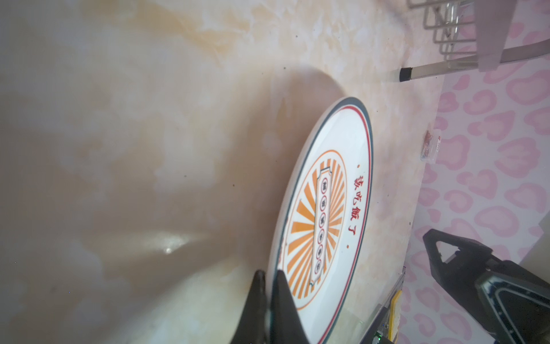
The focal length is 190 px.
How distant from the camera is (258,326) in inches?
2.42

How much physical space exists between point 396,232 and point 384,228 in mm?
111

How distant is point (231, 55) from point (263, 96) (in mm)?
24

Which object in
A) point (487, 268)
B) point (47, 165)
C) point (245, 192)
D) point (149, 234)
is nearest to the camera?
point (47, 165)

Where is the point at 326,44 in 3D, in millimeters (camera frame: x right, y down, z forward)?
(42, -85, 136)

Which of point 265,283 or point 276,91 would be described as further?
point 276,91

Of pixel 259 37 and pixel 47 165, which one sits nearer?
pixel 47 165

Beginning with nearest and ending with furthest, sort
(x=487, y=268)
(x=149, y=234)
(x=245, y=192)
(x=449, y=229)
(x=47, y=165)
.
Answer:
1. (x=47, y=165)
2. (x=149, y=234)
3. (x=245, y=192)
4. (x=487, y=268)
5. (x=449, y=229)

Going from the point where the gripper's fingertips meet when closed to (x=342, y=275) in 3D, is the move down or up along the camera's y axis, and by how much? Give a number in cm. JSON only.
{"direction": "down", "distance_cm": 5.3}

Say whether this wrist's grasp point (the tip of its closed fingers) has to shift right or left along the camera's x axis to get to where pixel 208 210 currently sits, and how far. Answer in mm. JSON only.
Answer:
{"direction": "left", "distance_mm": 28}

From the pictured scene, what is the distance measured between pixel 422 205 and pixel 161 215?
73.3cm

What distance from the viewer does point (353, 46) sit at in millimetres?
163

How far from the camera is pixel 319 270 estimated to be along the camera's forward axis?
0.170 meters

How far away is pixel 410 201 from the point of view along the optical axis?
1.523ft

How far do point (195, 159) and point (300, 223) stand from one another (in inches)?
3.17

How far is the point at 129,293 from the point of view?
7.7 cm

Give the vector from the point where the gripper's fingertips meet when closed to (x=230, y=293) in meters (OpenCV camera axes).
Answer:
(-0.021, 0.017, 0.020)

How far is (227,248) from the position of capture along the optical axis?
0.106 m

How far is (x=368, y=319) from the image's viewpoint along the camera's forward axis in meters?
0.374

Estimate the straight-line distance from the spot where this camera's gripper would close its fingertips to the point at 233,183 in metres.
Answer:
0.049

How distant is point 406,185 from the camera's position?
1.331 feet

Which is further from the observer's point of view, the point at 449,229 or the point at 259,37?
the point at 449,229

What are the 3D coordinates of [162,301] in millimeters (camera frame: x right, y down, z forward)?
(-47, 55, 87)

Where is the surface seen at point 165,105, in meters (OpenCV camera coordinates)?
(-0.039, -0.024, 0.073)

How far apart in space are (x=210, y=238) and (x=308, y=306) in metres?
0.117

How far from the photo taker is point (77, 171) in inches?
2.36

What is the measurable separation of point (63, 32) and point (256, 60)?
70mm
